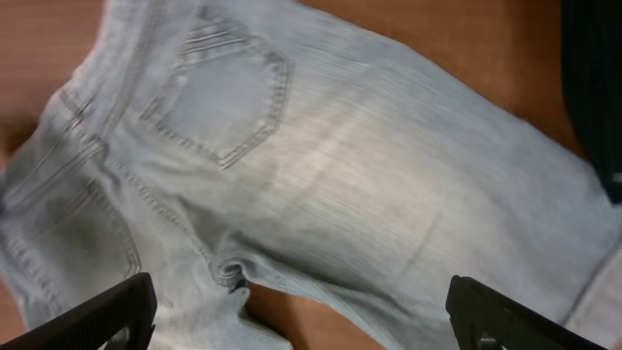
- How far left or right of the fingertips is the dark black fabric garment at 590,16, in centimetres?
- 18.3 centimetres to the right or so.
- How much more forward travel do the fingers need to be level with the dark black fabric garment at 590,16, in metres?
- 0.157 metres ahead.
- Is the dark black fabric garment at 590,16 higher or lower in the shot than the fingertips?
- The dark black fabric garment at 590,16 is higher in the shot.
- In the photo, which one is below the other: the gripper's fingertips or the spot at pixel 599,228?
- In the photo, the gripper's fingertips are below the spot at pixel 599,228.
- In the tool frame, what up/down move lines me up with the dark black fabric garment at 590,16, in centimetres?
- You'd move 8.0 centimetres up.
